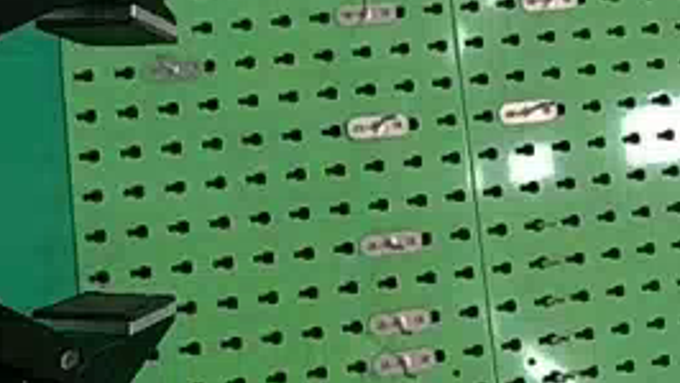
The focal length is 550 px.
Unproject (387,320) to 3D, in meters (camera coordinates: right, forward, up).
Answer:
(0.061, 0.692, -0.160)

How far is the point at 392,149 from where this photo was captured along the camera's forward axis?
69.7 cm

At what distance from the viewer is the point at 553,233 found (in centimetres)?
68.6

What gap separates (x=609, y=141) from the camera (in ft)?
2.254

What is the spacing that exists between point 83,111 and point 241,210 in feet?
0.751

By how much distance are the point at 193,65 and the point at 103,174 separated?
0.172 m

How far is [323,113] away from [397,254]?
0.200m

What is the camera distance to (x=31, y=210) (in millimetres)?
713

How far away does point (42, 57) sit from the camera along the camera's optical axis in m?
0.719

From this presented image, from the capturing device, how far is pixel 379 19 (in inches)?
27.75

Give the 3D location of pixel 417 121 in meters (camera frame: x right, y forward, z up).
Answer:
(0.101, 0.698, 0.090)

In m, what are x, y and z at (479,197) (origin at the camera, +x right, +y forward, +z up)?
(0.179, 0.691, -0.008)

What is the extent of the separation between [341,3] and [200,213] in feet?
1.044

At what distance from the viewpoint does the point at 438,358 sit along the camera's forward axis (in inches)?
27.79

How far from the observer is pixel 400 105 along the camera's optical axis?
0.699 metres

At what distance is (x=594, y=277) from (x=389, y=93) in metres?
0.356

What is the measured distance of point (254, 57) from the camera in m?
0.709

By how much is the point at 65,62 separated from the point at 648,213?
76.7 cm
